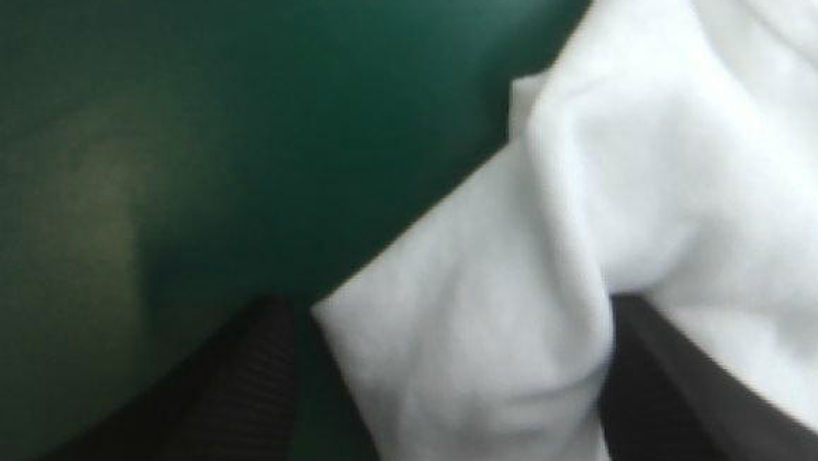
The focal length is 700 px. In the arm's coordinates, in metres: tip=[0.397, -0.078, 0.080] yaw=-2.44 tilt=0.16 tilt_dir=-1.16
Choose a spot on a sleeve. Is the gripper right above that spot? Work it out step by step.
Sleeve: pixel (481, 381)
Spot straight below the gripper: (455, 343)
Offset right in the image: about 0.003 m
Offset up in the image: about -0.001 m
Image right, in the arm's axes = (cos(yaw), sin(yaw)) = (cos(-2.44), sin(-2.44)) = (-0.764, -0.645)
Image up, in the arm's axes = (-sin(yaw), cos(yaw)) = (0.645, -0.764)
Move = offset right * image right + offset up * image up = 0.003 * (-0.764, -0.645) + (-0.001) * (0.645, -0.764) = (-0.003, -0.001) m
New position = tip + move = (0.397, -0.078) + (-0.003, -0.001) = (0.394, -0.079) m
Distance to move = sqrt((-0.003)^2 + (-0.001)^2) = 0.003 m
Lined up (within 0.02 m)? 0.003 < 0.02, so yes
